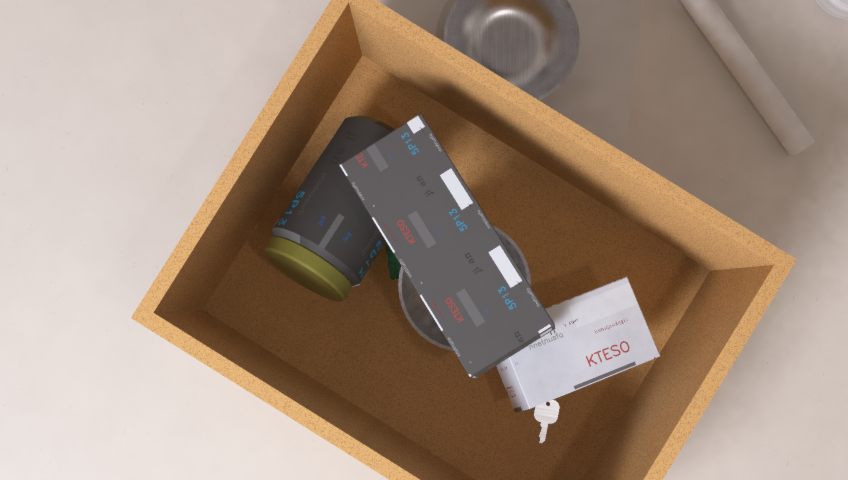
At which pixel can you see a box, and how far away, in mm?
[447, 247], 987 mm

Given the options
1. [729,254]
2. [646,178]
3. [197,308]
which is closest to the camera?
[646,178]

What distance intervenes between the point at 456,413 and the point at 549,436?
8.7 cm

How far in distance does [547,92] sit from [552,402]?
0.280 meters

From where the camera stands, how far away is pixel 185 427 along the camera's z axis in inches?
46.63

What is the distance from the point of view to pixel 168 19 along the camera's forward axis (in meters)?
1.201

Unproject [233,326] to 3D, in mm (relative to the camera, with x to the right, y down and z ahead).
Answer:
(-174, 79, 1185)

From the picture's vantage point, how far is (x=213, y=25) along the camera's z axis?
1200 mm

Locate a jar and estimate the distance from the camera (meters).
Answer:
[330,220], 1.070 meters

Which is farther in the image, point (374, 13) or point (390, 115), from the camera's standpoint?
point (390, 115)

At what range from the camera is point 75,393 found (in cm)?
118.6

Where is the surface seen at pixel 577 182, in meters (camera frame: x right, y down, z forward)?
(0.137, -0.051, 1.157)

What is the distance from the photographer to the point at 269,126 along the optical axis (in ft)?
3.200

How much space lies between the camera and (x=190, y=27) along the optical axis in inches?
47.26

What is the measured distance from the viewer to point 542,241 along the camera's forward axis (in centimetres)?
118.9

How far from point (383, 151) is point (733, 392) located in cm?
41.9

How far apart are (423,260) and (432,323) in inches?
6.44

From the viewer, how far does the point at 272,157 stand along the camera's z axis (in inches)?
41.82

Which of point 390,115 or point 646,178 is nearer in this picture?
point 646,178
